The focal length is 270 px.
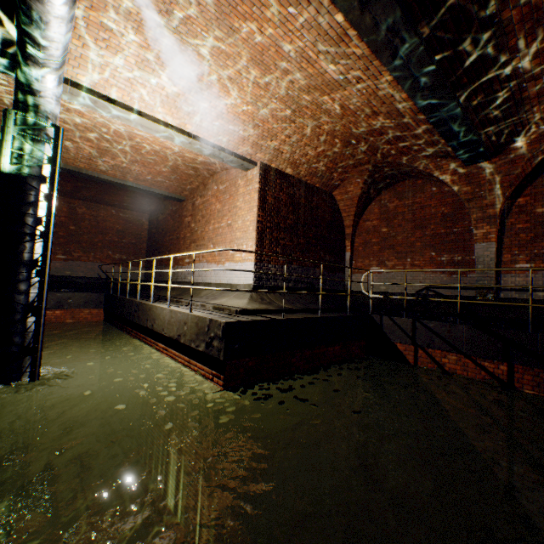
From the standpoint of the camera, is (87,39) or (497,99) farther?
(497,99)

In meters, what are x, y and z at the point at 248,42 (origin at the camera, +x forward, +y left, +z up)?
(4.60, 0.40, 3.89)

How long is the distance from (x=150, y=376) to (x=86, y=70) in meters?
7.05

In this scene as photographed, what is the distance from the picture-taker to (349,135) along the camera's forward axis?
23.7 ft

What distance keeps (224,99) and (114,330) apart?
9285 mm

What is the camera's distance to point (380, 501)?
6.94m

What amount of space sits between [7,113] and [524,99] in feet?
31.0

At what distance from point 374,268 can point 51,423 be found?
13.4 meters

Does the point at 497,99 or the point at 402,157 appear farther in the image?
the point at 402,157

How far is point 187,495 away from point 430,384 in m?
6.06

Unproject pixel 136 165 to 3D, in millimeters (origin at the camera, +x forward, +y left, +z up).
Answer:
(9602, 4786, 3766)

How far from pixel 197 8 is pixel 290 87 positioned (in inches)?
83.7

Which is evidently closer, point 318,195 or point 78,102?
point 78,102

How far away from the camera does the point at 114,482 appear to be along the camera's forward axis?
280 inches

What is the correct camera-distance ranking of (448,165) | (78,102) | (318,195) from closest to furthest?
(78,102)
(448,165)
(318,195)

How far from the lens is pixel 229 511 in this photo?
15.8 ft

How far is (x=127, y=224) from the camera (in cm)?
1491

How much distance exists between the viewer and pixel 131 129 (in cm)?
721

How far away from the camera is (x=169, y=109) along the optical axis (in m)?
6.14

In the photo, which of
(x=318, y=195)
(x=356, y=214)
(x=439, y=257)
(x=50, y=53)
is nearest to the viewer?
(x=50, y=53)

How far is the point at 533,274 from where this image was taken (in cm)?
722

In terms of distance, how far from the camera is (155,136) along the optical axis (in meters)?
7.40

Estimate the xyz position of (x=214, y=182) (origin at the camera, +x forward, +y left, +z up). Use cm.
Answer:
(1024, 216, 338)
